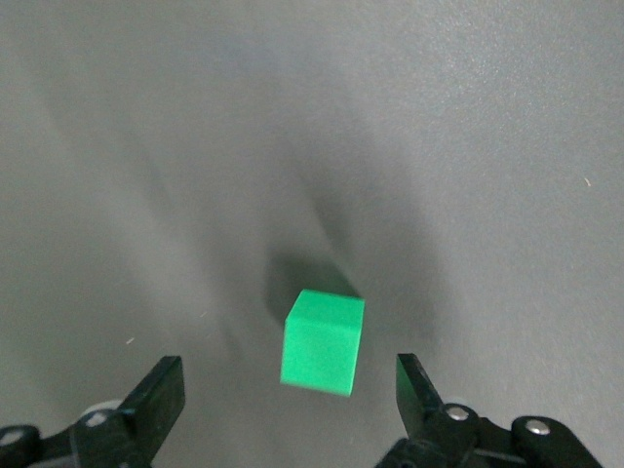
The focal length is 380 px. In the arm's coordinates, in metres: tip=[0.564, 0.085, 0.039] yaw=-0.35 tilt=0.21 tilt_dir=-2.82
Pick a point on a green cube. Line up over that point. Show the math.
Green cube: at (324, 322)
Where the gripper would land: (299, 361)
Offset right in the picture ≈ 0.012 m
Offset up in the picture ≈ 0.020 m
Picture right, in the arm's axes = (cos(yaw), sin(yaw)) = (cos(-0.35), sin(-0.35)) = (0.939, -0.343)
Picture up, in the arm's axes = (-sin(yaw), cos(yaw)) = (0.343, 0.939)
Move = offset right × picture right + offset up × picture up = 0.012 × (0.939, -0.343) + 0.020 × (0.343, 0.939) = (0.018, 0.015) m
Target = tip + move = (0.564, 0.085) + (0.018, 0.015) = (0.582, 0.100) m
Distance to move = √(0.018² + 0.015²) = 0.023 m
Already lined up (within 0.02 m)? 0.023 ≥ 0.02, so no
